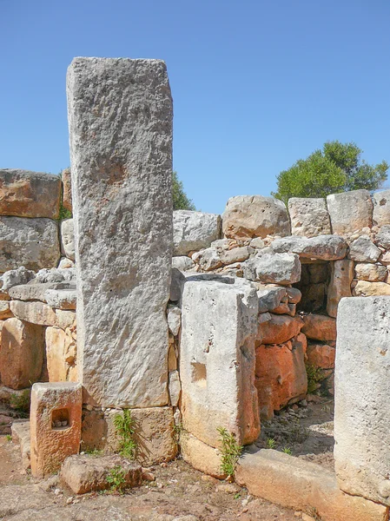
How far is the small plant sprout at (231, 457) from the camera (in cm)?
409.4
